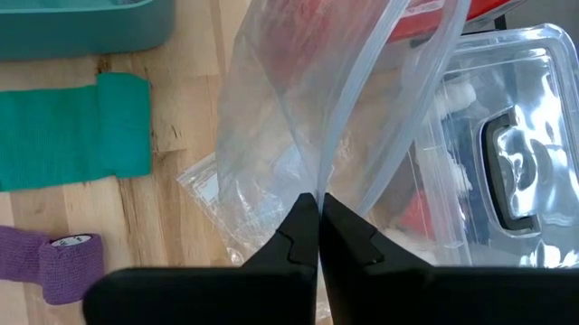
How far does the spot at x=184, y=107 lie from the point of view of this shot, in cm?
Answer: 33.3 centimetres
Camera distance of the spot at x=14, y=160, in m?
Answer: 0.283 metres
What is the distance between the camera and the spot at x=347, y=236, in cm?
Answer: 7.1 centimetres
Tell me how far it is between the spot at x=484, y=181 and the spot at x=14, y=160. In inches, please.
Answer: 17.3 inches
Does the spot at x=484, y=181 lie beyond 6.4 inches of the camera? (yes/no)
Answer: yes
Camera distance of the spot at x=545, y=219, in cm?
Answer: 26.9 centimetres
